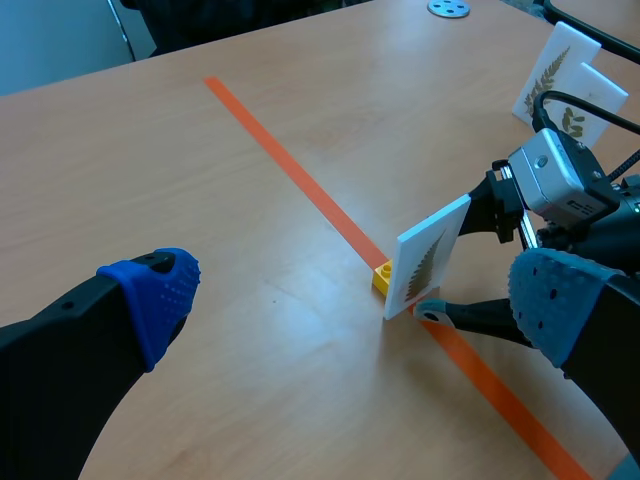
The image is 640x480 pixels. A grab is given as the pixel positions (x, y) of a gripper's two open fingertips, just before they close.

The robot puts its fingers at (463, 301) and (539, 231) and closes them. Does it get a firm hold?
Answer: No

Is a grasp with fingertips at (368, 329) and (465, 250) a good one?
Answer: No

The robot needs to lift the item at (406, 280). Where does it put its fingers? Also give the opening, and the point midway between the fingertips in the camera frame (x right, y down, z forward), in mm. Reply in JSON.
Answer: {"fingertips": [[388, 231], [468, 257]], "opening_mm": 55, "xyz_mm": [71, -3, 266]}

